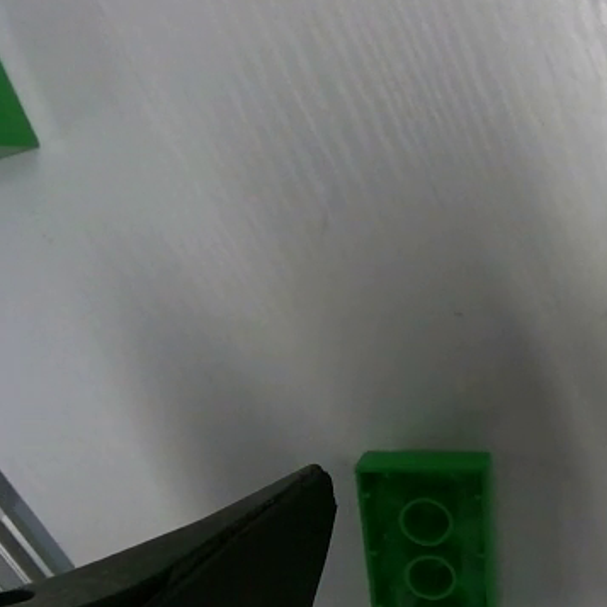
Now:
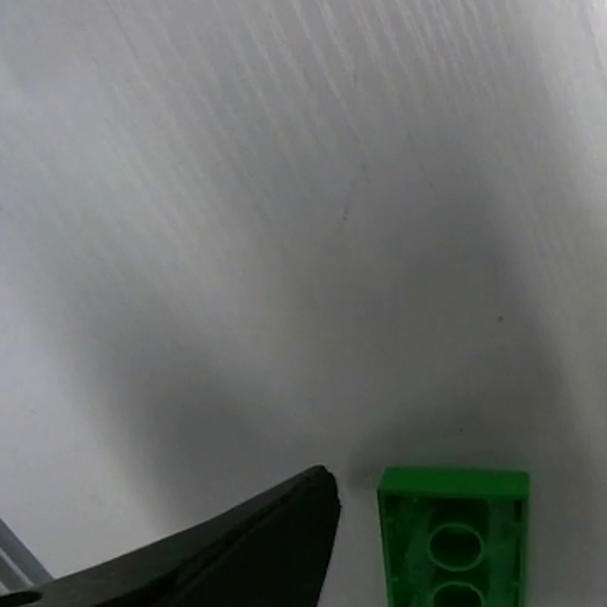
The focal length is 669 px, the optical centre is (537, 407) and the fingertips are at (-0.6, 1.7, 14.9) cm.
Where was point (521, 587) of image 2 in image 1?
[487, 560]
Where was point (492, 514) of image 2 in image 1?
[462, 494]
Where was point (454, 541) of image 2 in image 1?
[424, 516]
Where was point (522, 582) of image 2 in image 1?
[489, 556]
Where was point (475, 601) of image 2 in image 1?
[446, 575]
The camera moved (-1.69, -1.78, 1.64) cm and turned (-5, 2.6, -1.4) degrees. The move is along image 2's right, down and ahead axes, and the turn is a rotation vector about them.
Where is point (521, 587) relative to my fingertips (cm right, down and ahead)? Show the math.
Same point in image 1: (487, 560)
Lens distortion: small
With the camera's turn undone = (487, 560) rotated by (5, -2.6, 1.4) degrees = (454, 499)
Parallax in y = 499 − 587 = -88 px
Pixels from centre = 499 − 407 = 92 px
Depth = (focal length × move down − pixels from centre × move ahead) / parallax = (669 × (-1.78) − 92 × 1.64) / (-88) = (-1190.82 − 150.88) / (-88) = -1341.7 / (-88) = 15.2 cm
Right of the camera = (x − centre x) × depth / focal length = (521 − 537) × 15.2 / 669 = -0.4 cm
Down from the camera = (y − centre y) × depth / focal length = (587 − 407) × 15.2 / 669 = 4.1 cm
From the fingertips = (right, down, depth) − fingertips = (-0.4, 4.1, 15.2) − (-0.6, 1.7, 14.9) = (0.2, 2.4, 0.3) cm
Between the fingers? maybe
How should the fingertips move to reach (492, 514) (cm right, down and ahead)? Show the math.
Same point in image 1: (462, 494)
Lens distortion: small
With the camera's turn undone = (462, 494) rotated by (5, -2.6, 1.4) degrees = (430, 433)
Parallax in y = 433 − 514 = -81 px
Pixels from centre = 433 − 407 = 26 px
Depth = (focal length × move down − pixels from centre × move ahead) / parallax = (669 × (-1.78) − 26 × 1.64) / (-81) = (-1190.82 − 42.64) / (-81) = -1233.46 / (-81) = 15.2 cm
Right of the camera = (x − centre x) × depth / focal length = (492 − 537) × 15.2 / 669 = -1.0 cm
Down from the camera = (y − centre y) × depth / focal length = (514 − 407) × 15.2 / 669 = 2.4 cm
From the fingertips = (right, down, depth) − fingertips = (-1.0, 2.4, 15.2) − (-0.6, 1.7, 14.9) = (-0.4, 0.7, 0.3) cm
Between the fingers? yes
